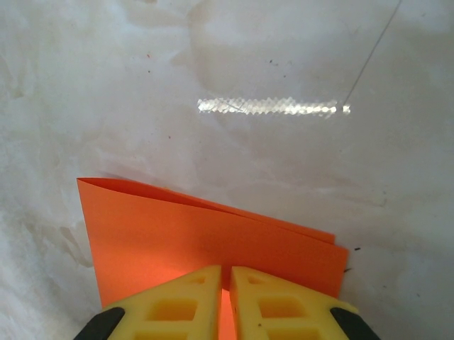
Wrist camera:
Does the thin bright orange paper at (153, 235) appear on the right-hand side relative to the gripper? Format: JSON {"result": false}
From the tips of the fingers, how far forward along the approach axis is the thin bright orange paper at (153, 235) in cm? Format: JSON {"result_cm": 1.4}
What is the up/down distance the TCP must travel in the tool frame to align with the thin bright orange paper at (153, 235) in cm? Format: JSON Count up as positive. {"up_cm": 0.7}
